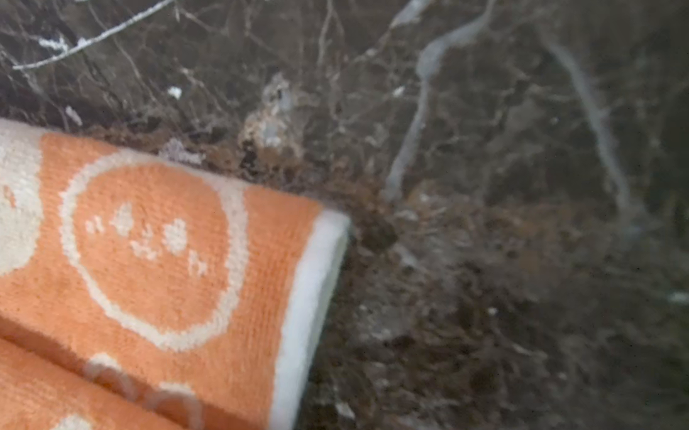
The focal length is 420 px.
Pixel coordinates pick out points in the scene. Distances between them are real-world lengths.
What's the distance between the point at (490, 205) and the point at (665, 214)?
29 mm
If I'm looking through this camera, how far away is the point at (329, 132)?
104 mm
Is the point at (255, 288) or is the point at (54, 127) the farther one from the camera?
the point at (54, 127)
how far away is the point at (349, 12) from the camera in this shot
102 mm
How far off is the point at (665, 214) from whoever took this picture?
96 mm
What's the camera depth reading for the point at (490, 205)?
100 mm
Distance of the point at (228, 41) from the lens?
106 mm
